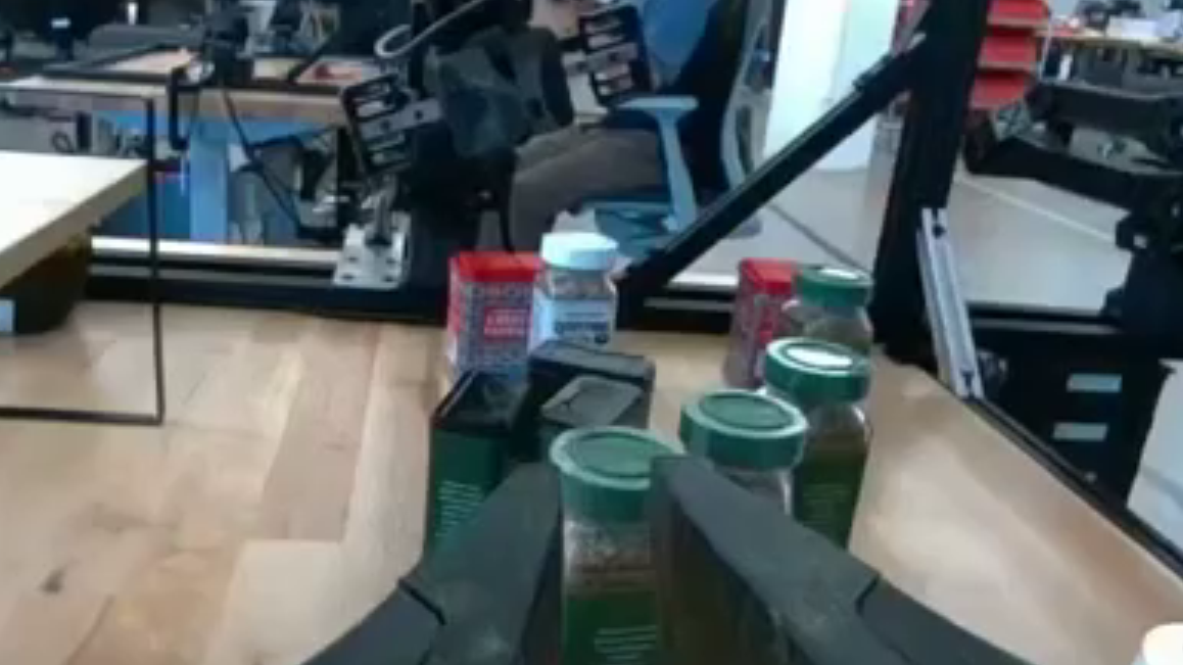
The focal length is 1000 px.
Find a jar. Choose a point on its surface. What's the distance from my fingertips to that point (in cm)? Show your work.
Where the fingertips would meet: pixel (607, 501), depth ~ 11.0 cm
Jar: pixel (743, 427), depth ~ 34.8 cm
Forward = object depth - fingertip depth = 34.8 - 11.0 = 23.8 cm
Right of the fingertips ~ 7.0 cm
Down from the fingertips ~ 1.6 cm
Straight-line distance = sqrt(forward**2 + right**2 + down**2) = sqrt(23.8**2 + 7.0**2 + 1.6**2) = 24.9 cm
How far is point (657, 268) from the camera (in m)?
0.770
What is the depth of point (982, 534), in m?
0.509
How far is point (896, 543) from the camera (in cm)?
49.5
